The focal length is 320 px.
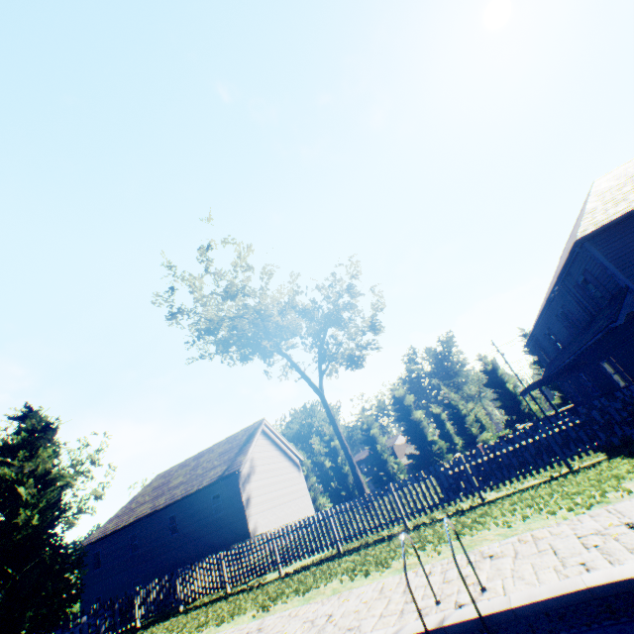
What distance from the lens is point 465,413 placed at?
1432 inches

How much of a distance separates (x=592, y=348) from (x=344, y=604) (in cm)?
2001

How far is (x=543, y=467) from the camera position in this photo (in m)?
9.56

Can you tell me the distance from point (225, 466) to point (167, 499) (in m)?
6.47

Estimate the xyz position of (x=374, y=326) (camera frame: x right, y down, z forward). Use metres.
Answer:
(4.77, 0.78, 26.11)

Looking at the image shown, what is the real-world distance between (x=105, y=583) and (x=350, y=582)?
33.7 metres

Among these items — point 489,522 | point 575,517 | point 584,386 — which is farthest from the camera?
point 584,386

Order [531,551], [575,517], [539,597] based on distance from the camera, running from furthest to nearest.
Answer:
[575,517], [531,551], [539,597]

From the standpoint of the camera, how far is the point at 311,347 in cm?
3206

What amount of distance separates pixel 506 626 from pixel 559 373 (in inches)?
933

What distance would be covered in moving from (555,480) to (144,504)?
34.8 m

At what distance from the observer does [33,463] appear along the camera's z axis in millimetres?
16844

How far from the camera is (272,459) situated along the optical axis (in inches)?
1206

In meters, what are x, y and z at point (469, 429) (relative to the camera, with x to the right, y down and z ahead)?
(17.33, 12.81, 36.12)

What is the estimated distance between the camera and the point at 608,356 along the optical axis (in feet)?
56.0

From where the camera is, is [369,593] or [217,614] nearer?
[369,593]

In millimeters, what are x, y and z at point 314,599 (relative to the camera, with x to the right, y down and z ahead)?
(-57, 6514, 7301)

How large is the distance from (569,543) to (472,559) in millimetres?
1645

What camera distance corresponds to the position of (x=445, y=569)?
222 inches

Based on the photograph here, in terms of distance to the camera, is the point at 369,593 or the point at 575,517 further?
the point at 369,593

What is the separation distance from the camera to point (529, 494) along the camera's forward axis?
8.13 metres

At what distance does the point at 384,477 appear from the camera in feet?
121
